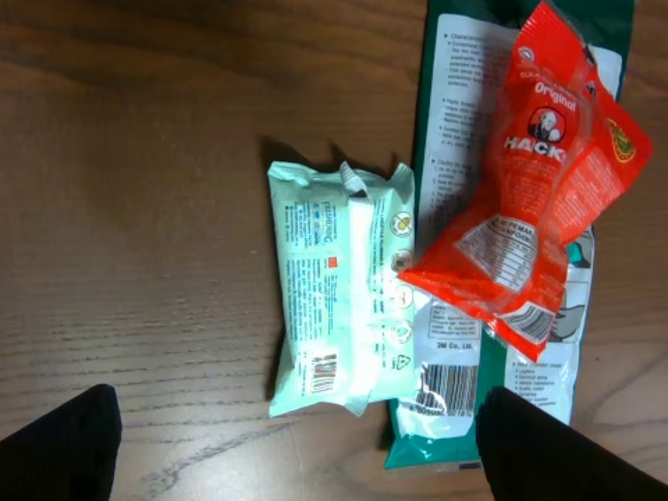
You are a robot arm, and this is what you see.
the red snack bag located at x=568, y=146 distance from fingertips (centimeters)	19.3
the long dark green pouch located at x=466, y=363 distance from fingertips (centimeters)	20.0
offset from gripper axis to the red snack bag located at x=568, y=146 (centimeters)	right: 12.9; up: 2.3
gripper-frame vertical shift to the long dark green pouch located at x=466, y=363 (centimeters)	down: 10.4
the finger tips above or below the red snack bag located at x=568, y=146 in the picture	below
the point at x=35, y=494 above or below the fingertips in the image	below
